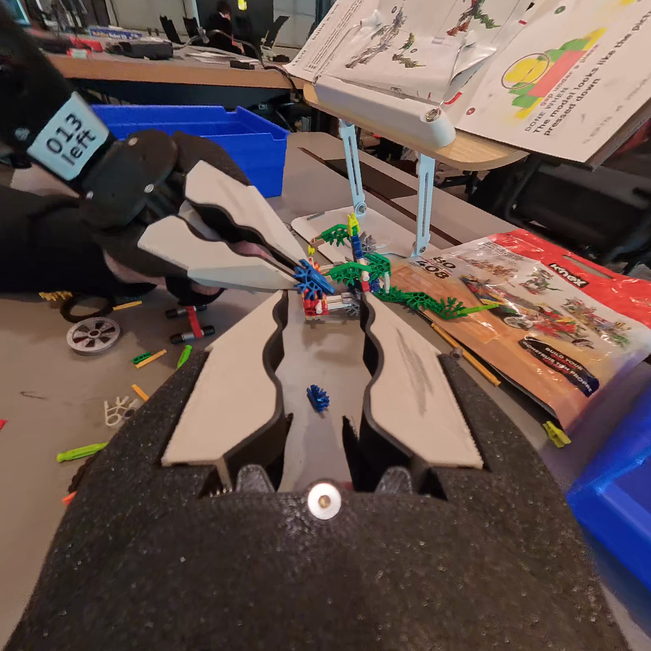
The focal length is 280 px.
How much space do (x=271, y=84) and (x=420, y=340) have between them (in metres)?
0.976

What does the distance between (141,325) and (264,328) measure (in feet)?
0.759

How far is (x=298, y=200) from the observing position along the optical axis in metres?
0.516

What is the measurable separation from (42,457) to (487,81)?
0.435m

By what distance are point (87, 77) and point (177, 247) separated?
31.37 inches

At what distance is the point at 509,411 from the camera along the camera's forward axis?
0.242 m

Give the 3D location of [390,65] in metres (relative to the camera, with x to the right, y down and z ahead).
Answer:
(0.065, -0.259, 0.275)

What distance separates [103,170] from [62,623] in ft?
0.720

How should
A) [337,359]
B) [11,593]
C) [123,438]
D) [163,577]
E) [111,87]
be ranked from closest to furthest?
[163,577], [123,438], [11,593], [337,359], [111,87]

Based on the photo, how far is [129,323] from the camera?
0.901ft

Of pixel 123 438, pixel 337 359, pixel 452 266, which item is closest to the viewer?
pixel 123 438

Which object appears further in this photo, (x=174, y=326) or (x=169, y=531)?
(x=174, y=326)

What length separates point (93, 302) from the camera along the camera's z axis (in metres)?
0.292

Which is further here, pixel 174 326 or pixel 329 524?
pixel 174 326

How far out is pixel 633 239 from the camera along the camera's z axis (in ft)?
3.137

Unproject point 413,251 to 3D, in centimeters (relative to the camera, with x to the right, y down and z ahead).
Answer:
(12.2, -10.3, 38.3)

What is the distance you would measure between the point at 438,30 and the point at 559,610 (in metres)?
0.404

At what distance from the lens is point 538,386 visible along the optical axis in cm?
23.8

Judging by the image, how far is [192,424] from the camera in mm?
70

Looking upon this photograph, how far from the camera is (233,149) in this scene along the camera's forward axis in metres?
0.421

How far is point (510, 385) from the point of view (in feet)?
0.856

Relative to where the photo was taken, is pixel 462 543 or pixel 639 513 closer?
pixel 462 543

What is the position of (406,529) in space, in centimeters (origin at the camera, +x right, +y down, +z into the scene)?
(1.4, 3.5, 4.8)
